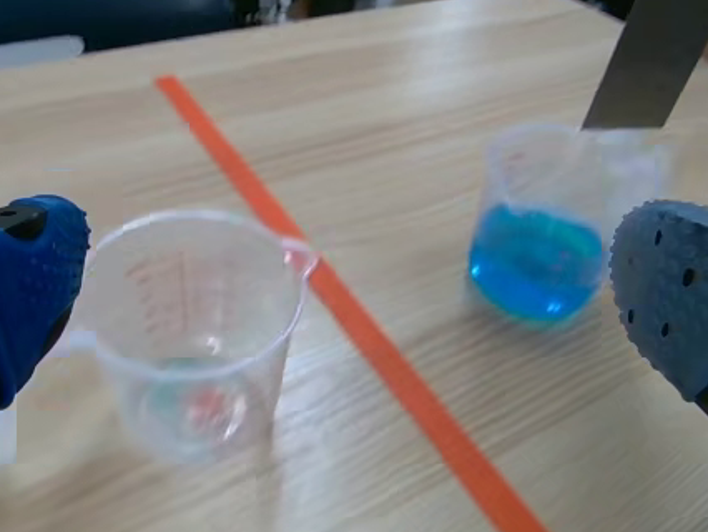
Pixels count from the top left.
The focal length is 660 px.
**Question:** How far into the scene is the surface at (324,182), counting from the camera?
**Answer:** That's 46.7 centimeters.

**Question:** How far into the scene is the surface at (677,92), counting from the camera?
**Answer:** That's 33.3 centimeters.

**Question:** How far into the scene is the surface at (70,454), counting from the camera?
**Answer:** That's 28.7 centimeters.

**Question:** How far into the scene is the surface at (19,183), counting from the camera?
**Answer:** That's 41.7 centimeters.

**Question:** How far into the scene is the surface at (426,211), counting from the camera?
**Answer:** That's 46.0 centimeters.

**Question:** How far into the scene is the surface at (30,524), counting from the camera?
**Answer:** That's 26.1 centimeters.

